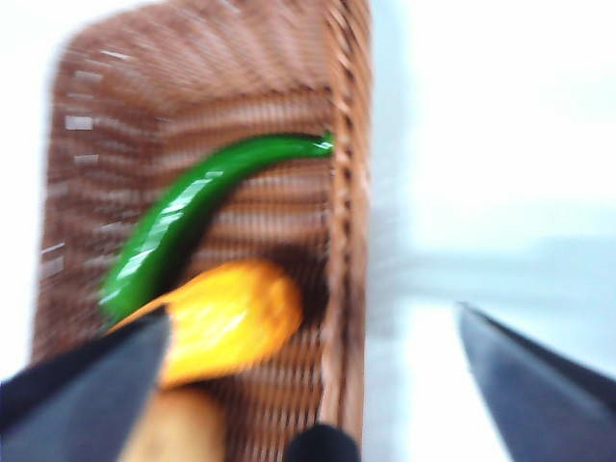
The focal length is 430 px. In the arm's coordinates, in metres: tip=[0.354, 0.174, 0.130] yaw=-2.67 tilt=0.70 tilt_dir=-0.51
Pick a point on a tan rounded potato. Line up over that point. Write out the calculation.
Tan rounded potato: at (180, 425)
Going straight down, the gripper lands at: (407, 326)
Gap right in the picture ≈ 0.013 m, ignoring height (the point only appears left of the landing spot because of the viewpoint)
Gap up in the picture ≈ -0.008 m
Picture right, in the arm's axes = (cos(yaw), sin(yaw)) = (cos(-2.67), sin(-2.67)) = (-0.891, -0.454)
Picture up, in the arm's axes = (-sin(yaw), cos(yaw)) = (0.454, -0.891)
Move = gap right × picture right + gap up × picture up = 0.013 × (-0.891, -0.454) + (-0.008) × (0.454, -0.891) = (-0.015, 0.001) m
Target = tip + move = (0.354, 0.174) + (-0.015, 0.001) = (0.339, 0.175) m
Distance to move = √((-0.015)² + 0.001²) = 0.015 m
Lined up already (within 0.02 m)? 0.015 < 0.02, so yes
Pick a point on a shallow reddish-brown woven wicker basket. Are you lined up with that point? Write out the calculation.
Shallow reddish-brown woven wicker basket: at (166, 82)
Going straight down, the gripper lands at: (407, 326)
Gap right in the picture ≈ -0.129 m
Gap up in the picture ≈ 0.141 m
Picture right, in the arm's axes = (cos(yaw), sin(yaw)) = (cos(-2.67), sin(-2.67)) = (-0.891, -0.454)
Picture up, in the arm's axes = (-sin(yaw), cos(yaw)) = (0.454, -0.891)
Move = gap right × picture right + gap up × picture up = -0.129 × (-0.891, -0.454) + 0.141 × (0.454, -0.891) = (0.179, -0.067) m
Target = tip + move = (0.354, 0.174) + (0.179, -0.067) = (0.533, 0.107) m
Distance to move = √(0.179² + (-0.067)²) = 0.191 m
Lined up (within 0.02 m)? 0.191 ≥ 0.02, so no
